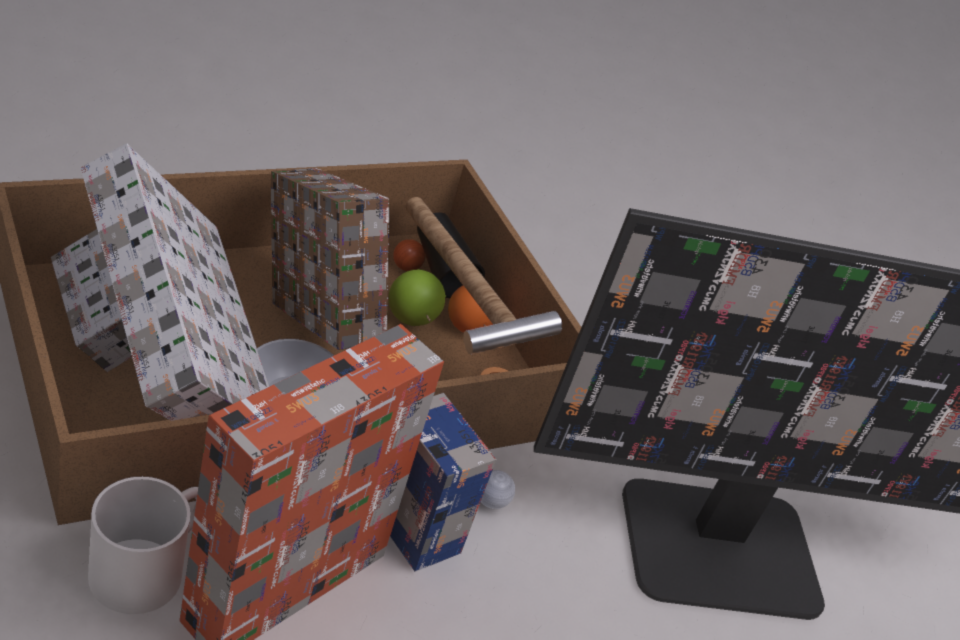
So how far away from us is the box at pixel 442,488 in this picture? Measure in m. No need to be exact. Return JSON.
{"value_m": 1.2}
Guess how far the ball at pixel 498,490 is from the lens. Measure in m. No need to be exact. Return JSON.
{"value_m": 1.3}
Can you tell me which is farther away, point 370,167 or point 263,6? Return JSON.
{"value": "point 263,6"}
What is the direct line distance between the box at pixel 442,488 and point 823,356? Measure in m. No need to be exact. Return JSON.
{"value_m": 0.4}
What distance is point 738,503 from the camera at? Measure in m. No need to be exact. Return JSON.
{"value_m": 1.3}
